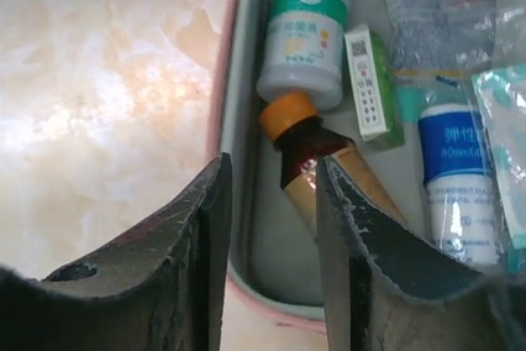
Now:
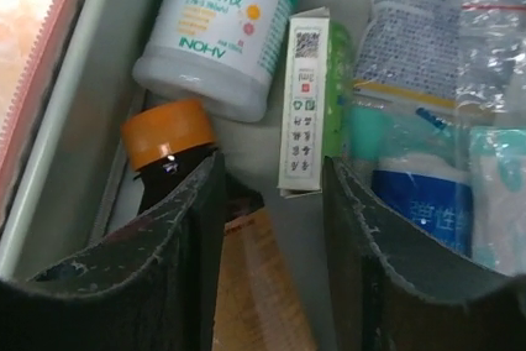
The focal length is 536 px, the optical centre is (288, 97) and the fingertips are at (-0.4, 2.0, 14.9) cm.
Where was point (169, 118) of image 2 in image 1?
[287, 104]
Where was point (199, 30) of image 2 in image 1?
[295, 50]
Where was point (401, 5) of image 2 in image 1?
[410, 17]
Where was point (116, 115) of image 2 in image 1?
[251, 117]
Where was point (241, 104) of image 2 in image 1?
[328, 89]
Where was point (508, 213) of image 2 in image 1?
[506, 121]
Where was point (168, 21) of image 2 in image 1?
[275, 49]
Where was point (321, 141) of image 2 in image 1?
[380, 102]
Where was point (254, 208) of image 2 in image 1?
[350, 148]
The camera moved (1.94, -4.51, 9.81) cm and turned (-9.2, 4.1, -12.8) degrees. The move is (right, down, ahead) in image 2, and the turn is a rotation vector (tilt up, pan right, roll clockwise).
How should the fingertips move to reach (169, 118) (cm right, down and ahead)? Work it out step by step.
Same point in image 1: (287, 104)
Lens distortion: small
Without the rotation = (287, 104) rotated by (9.2, -4.1, 12.8) degrees = (257, 13)
Shift in y = 13 − 118 = -105 px
Pixels from centre = 13 − 97 = -84 px
Depth = (focal length × move down − pixels from centre × move ahead) / shift = (536 × (-4.51) − (-84) × 9.81) / (-105) = (-2417.36 − (-824.04)) / (-105) = -1593.32 / (-105) = 15.2 cm
Right of the camera = (x − centre x) × depth / focal length = (169 − 288) × 15.2 / 536 = -3.4 cm
Down from the camera = (y − centre y) × depth / focal length = (118 − 97) × 15.2 / 536 = 0.6 cm
From the fingertips = (right, down, depth) − fingertips = (-3.4, 0.6, 15.2) − (-0.4, 2.0, 14.9) = (-3.0, -1.4, 0.3) cm
Is that point where the fingertips would close? maybe
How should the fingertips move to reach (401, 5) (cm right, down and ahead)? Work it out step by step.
Same point in image 1: (410, 17)
Lens distortion: small
Without the rotation = (410, 17) rotated by (9.2, -4.1, 12.8) degrees = (398, -45)
Shift in y = -45 − 5 = -50 px
Pixels from centre = -45 − 97 = -142 px
Depth = (focal length × move down − pixels from centre × move ahead) / shift = (536 × (-4.51) − (-142) × 9.81) / (-50) = (-2417.36 − (-1393.02)) / (-50) = -1024.34 / (-50) = 20.5 cm
Right of the camera = (x − centre x) × depth / focal length = (401 − 288) × 20.5 / 536 = 4.3 cm
Down from the camera = (y − centre y) × depth / focal length = (5 − 97) × 20.5 / 536 = -3.5 cm
From the fingertips = (right, down, depth) − fingertips = (4.3, -3.5, 20.5) − (-0.4, 2.0, 14.9) = (4.7, -5.5, 5.6) cm
Is that point where the fingertips would close? no
